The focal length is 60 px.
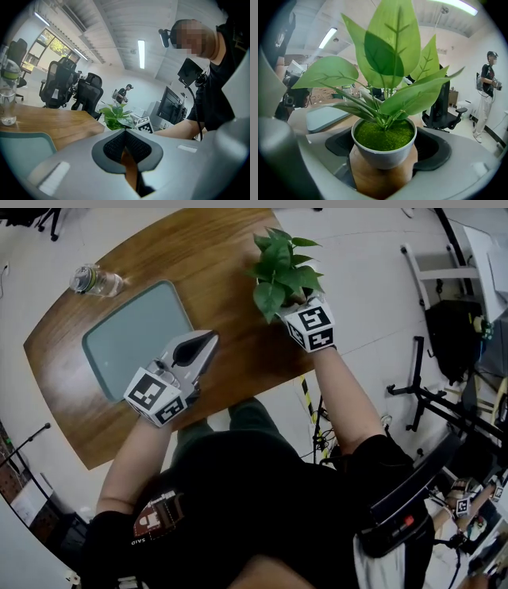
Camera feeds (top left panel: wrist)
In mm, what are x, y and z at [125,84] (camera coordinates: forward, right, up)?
(3060, 25, 779)

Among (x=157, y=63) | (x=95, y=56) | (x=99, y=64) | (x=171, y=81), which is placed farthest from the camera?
(x=99, y=64)

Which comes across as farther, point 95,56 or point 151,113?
point 95,56

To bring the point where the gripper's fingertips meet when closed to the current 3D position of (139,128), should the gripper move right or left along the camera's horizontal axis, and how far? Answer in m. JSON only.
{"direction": "right", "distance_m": 0.052}

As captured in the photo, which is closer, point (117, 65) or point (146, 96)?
point (146, 96)

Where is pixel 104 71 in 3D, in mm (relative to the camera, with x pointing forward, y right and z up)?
(3526, -1316, 1801)

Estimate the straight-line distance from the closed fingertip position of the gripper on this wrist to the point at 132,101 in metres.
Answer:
2.735

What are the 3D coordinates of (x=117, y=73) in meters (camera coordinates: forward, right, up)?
(3.304, -0.411, 1.567)

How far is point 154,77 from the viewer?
8.807ft

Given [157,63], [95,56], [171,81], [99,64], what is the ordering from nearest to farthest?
[157,63] → [171,81] → [95,56] → [99,64]

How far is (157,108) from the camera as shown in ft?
6.439

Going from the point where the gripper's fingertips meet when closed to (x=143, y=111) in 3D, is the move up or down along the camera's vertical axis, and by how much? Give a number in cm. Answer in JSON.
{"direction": "down", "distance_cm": 34.3}

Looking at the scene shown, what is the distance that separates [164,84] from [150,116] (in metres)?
1.850

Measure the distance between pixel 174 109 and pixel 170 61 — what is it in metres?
1.707

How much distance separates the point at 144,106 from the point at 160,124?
103.9 centimetres

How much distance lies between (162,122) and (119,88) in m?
2.578

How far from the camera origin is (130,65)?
298.7 centimetres

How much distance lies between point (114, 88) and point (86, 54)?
3562 millimetres

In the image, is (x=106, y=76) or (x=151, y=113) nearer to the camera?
(x=151, y=113)

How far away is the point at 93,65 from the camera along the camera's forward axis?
3.899m

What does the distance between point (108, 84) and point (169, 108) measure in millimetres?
3121

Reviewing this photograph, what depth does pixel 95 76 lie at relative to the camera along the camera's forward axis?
0.818 metres

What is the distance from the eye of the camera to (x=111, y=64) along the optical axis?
3561 mm

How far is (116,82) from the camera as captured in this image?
10.456 ft

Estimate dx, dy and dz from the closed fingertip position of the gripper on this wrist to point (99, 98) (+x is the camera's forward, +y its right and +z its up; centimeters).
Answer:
(76.2, -40.0, 5.7)

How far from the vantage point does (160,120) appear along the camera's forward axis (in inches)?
75.56

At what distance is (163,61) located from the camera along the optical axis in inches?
68.08
